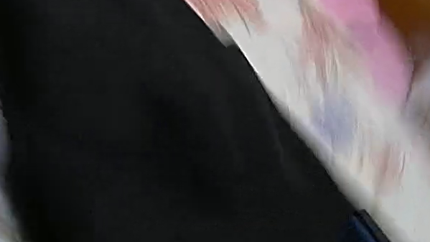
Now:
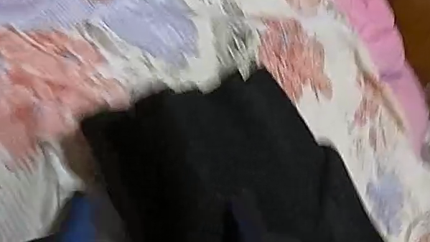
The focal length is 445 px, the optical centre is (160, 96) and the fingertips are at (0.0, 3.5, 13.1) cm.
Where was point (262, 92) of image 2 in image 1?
out of view
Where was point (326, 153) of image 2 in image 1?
[228, 51]
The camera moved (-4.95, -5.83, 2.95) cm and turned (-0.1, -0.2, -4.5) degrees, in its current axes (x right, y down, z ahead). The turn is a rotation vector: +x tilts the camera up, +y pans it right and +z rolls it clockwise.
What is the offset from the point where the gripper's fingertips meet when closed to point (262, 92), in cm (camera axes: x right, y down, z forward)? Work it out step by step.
In image 1: out of view, so can't triangulate
Estimated depth ~ 20.6 cm
Right of the camera = (x - centre x) * depth / focal length = (262 - 160) * 20.6 / 445 = 4.7 cm
Down from the camera = (y - centre y) * depth / focal length = (92 - 96) * 20.6 / 445 = -0.2 cm
From the fingertips = (right, down, depth) - fingertips = (4.7, -0.2, 20.6) - (0.0, 3.5, 13.1) = (4.7, -3.7, 7.5) cm
Would closing now pinch that exact spot? no
